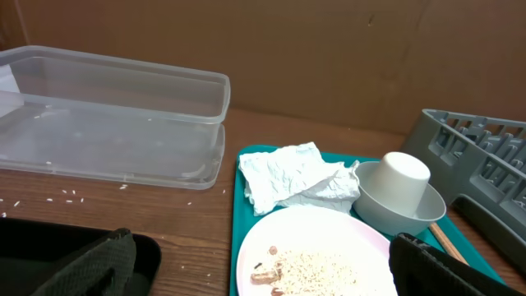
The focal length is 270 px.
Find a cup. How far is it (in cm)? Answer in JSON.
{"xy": [397, 181], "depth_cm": 32.2}
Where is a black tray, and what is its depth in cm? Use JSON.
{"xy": [37, 242], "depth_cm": 22.6}
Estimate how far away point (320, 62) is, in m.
0.566
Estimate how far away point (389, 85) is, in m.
0.593
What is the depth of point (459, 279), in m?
0.064
